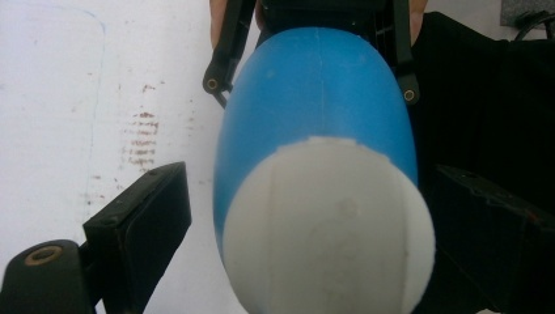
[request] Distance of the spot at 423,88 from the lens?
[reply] Roughly 42.9cm from the viewpoint.
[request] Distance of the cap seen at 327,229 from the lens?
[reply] Roughly 4.7cm from the viewpoint.
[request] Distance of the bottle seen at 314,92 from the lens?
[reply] Roughly 6.6cm from the viewpoint.
